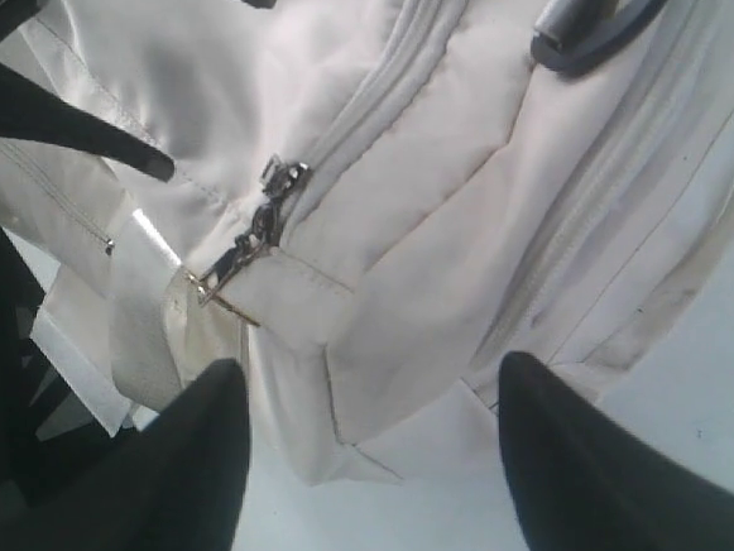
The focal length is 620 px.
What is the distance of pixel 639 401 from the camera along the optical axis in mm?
292

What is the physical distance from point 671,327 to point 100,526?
276 millimetres

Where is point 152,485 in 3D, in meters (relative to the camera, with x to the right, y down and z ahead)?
(-0.026, 0.026, 0.079)

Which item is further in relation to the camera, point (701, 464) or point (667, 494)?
point (701, 464)

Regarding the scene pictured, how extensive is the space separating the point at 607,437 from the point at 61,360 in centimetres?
35.8

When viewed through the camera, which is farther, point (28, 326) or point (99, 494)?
point (28, 326)

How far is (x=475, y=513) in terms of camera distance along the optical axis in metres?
0.306

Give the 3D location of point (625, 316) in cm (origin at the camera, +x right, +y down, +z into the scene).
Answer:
(11.5, 1.8, 28.0)

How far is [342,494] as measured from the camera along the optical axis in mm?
327

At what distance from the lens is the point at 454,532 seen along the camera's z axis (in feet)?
1.013

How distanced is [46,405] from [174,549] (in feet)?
1.396

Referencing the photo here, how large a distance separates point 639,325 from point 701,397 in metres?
0.043

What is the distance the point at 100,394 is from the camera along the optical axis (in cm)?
37.7

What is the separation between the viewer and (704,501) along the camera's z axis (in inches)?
2.83

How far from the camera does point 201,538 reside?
0.099 metres

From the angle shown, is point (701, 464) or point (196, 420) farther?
point (701, 464)

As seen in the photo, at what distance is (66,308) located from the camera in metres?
0.382
